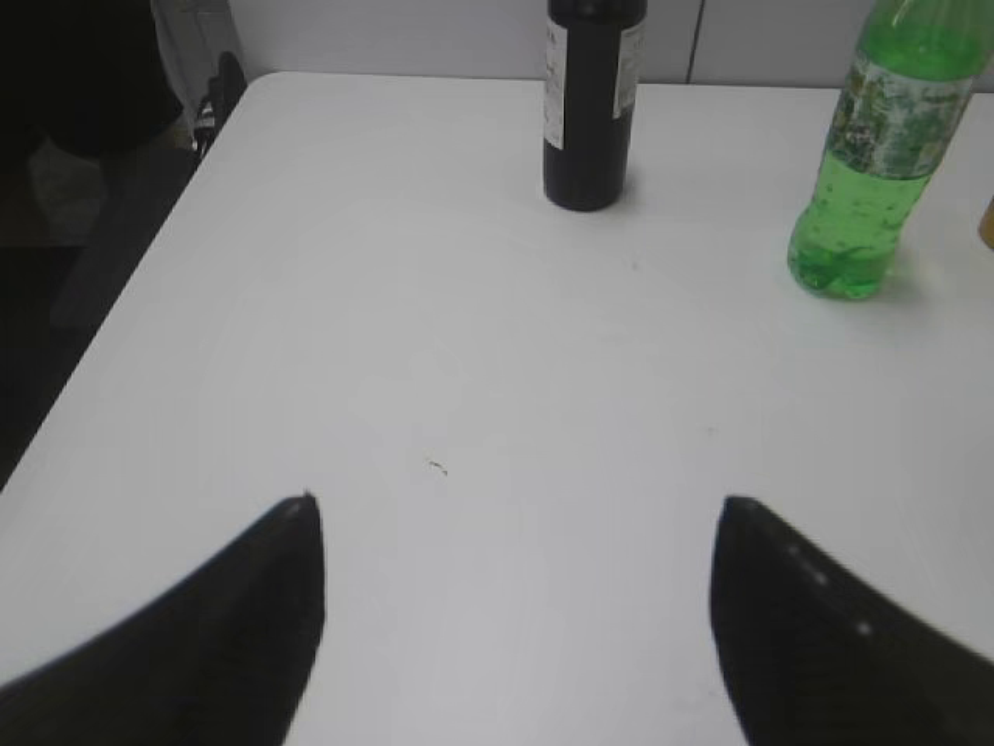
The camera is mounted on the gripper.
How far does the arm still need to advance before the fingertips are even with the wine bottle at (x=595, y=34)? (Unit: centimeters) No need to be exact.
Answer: Roughly 37 cm.
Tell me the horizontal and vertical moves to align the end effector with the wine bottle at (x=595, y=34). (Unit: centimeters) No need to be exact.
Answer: Right by 5 cm; up by 9 cm.
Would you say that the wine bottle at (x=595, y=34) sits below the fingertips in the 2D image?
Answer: No.
